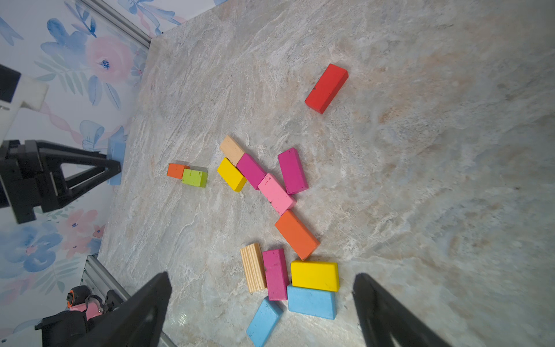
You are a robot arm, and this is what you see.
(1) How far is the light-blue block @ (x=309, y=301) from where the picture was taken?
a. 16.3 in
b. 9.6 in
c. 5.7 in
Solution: b
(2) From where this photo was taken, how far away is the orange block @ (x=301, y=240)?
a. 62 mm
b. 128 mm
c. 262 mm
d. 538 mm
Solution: c
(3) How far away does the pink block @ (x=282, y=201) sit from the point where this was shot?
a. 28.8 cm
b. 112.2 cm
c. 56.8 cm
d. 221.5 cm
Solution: a
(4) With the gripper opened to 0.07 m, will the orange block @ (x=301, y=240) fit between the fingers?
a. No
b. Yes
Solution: b
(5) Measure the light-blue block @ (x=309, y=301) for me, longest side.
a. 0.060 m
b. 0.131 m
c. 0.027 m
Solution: a
